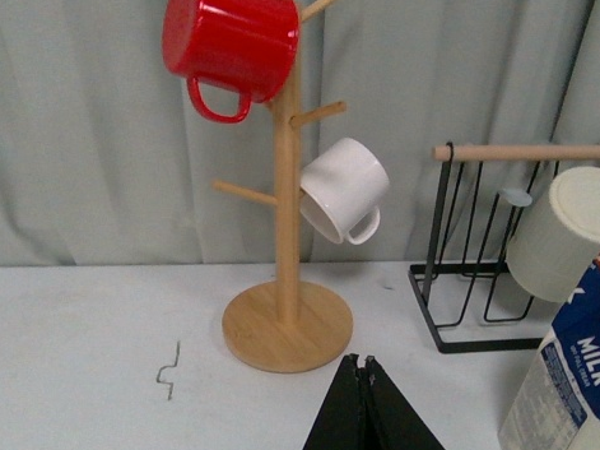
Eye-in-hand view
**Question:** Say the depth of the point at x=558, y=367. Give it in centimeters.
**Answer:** About 31.4 cm

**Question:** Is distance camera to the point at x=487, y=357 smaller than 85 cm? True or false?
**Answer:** True

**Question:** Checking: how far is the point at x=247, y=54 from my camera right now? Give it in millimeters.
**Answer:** About 324 mm

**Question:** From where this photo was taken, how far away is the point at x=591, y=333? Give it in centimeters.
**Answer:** About 30.9 cm

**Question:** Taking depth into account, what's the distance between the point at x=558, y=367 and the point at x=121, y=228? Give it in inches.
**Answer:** About 17.1 in

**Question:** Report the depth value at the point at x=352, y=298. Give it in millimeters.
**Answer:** About 541 mm

